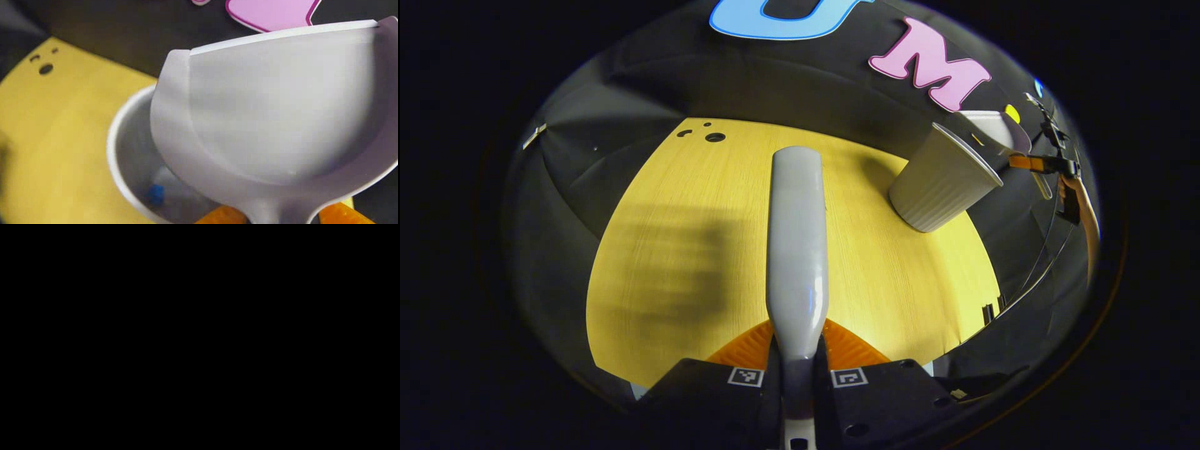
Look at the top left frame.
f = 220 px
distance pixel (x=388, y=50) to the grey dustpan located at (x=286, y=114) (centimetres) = 9.7
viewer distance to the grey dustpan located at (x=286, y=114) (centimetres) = 13.9
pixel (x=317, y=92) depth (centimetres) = 13.0
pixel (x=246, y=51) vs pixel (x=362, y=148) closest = pixel (x=362, y=148)
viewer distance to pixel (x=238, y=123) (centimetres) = 15.5
